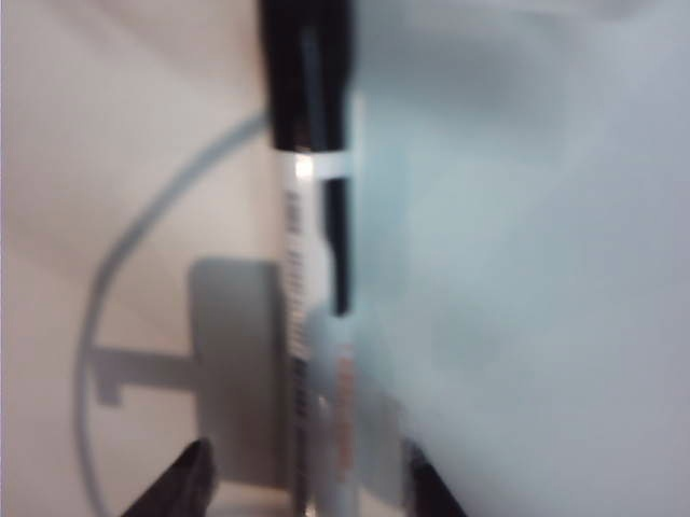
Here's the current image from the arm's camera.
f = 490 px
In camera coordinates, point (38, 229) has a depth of twelve centimetres.
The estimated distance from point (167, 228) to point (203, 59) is four centimetres.
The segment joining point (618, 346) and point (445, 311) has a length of four centimetres.
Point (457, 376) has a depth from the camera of eleven centimetres.
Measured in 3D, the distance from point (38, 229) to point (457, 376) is ten centimetres.
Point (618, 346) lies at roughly ten centimetres from the camera.
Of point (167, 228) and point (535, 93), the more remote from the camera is point (167, 228).
